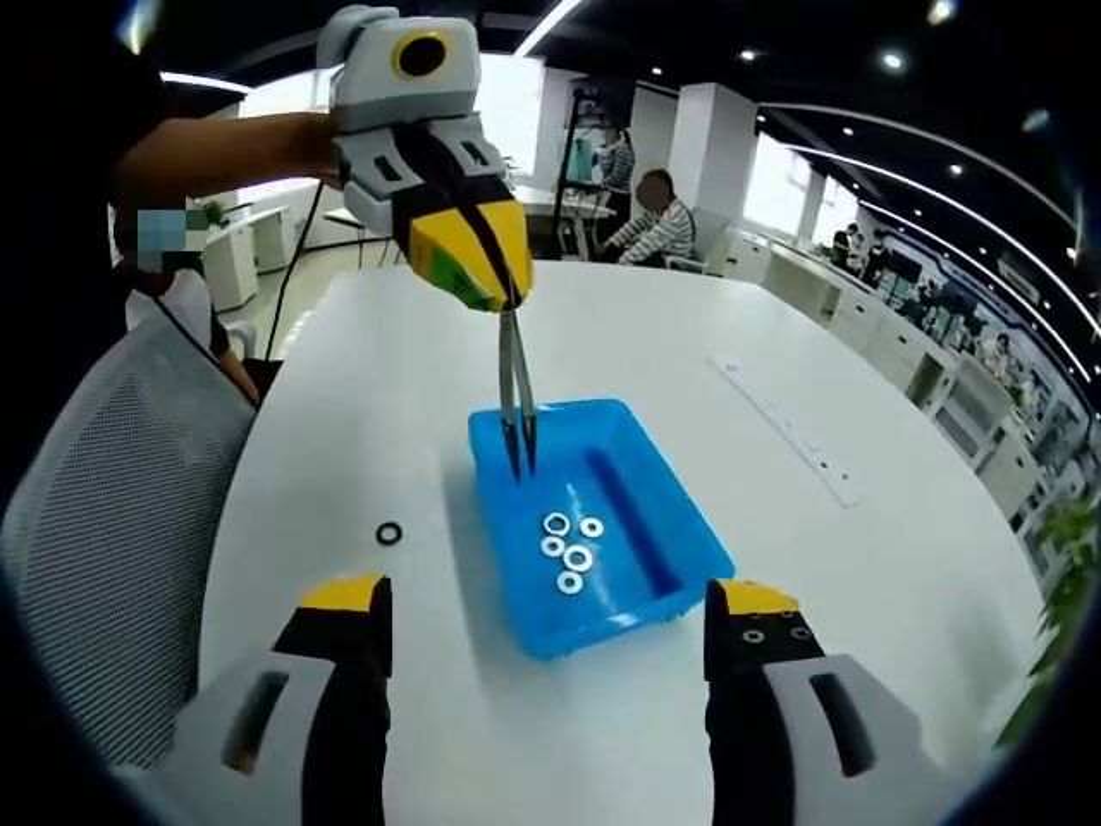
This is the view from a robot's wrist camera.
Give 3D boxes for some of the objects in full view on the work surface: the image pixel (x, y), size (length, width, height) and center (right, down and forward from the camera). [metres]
- blue plastic tray: [656, 554], [0.171, 0.124, 0.053], [0.021, 0.066, 0.226] m

